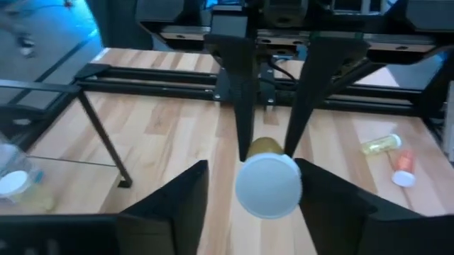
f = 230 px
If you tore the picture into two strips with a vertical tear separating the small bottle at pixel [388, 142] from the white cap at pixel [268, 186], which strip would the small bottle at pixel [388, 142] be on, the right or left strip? right
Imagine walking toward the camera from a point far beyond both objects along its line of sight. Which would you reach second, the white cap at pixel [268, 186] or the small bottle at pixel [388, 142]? the white cap
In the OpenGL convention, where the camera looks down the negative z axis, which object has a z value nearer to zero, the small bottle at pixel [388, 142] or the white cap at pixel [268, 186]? the white cap
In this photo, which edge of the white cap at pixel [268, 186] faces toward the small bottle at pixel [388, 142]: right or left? right
